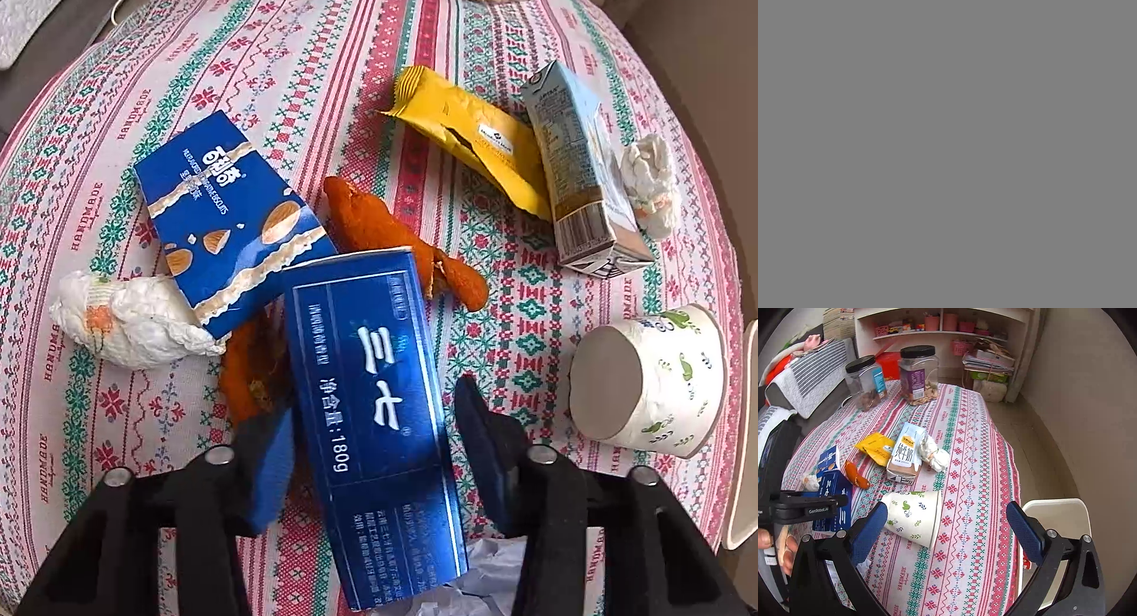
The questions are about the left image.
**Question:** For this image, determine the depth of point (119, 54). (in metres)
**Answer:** Approximately 0.176 m

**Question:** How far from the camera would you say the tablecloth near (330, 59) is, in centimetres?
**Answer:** Approximately 18.2 cm

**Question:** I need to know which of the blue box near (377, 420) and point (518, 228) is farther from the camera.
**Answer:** Point (518, 228)

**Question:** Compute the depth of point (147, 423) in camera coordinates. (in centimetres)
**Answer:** Approximately 13.3 cm

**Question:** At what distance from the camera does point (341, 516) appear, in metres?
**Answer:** Approximately 0.092 m

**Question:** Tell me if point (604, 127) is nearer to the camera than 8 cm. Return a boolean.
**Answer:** False

